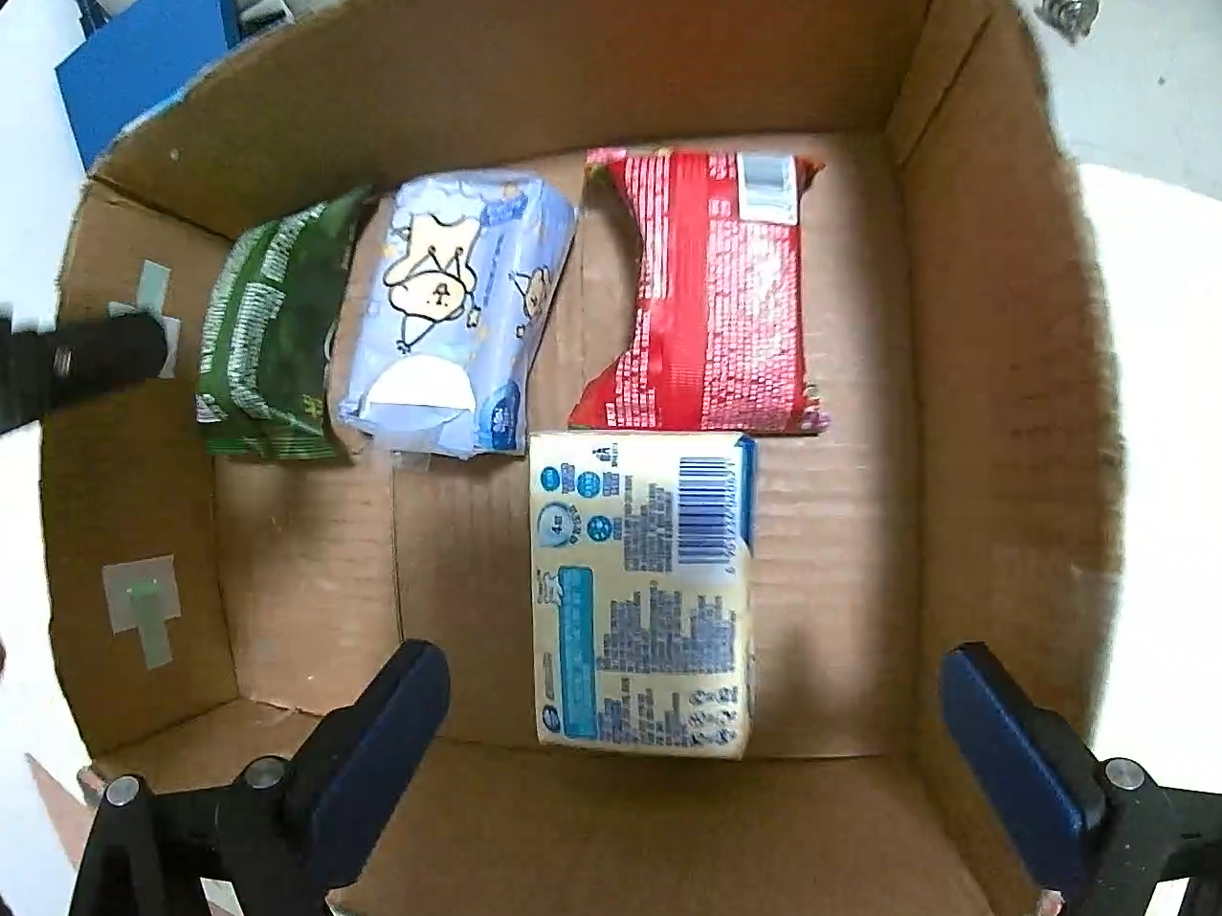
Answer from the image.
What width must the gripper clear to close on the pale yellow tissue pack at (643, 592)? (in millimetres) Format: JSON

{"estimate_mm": 66}

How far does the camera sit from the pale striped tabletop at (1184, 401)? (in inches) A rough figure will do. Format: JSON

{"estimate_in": 6}

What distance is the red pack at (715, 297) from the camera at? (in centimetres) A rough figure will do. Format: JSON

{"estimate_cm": 18}

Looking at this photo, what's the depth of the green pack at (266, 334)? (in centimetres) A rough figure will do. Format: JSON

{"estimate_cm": 18}

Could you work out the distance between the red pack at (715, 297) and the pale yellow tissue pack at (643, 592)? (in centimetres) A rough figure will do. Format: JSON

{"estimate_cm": 9}

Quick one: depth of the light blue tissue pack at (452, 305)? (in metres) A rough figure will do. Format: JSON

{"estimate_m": 0.19}

